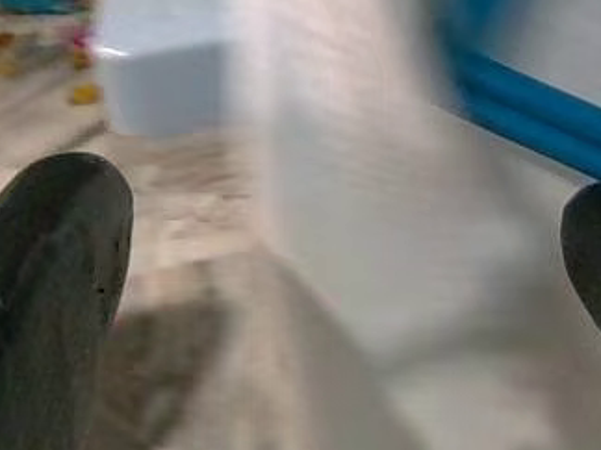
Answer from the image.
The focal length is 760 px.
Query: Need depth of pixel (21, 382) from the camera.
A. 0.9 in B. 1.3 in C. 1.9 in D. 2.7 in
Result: D
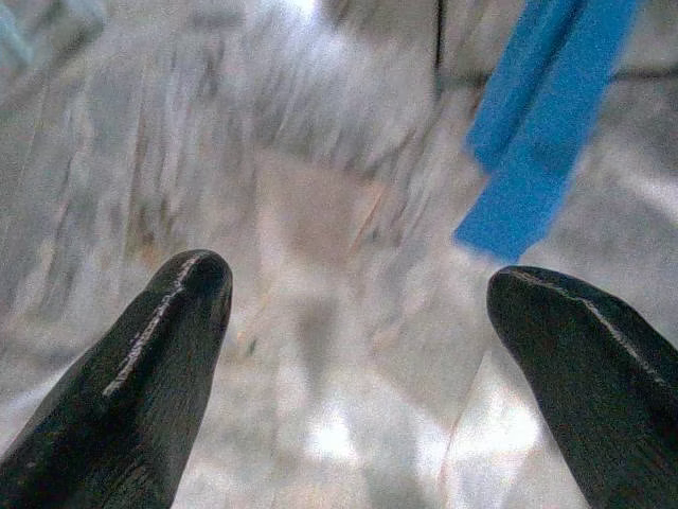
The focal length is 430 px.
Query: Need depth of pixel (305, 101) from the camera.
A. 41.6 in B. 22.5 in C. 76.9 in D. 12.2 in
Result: A
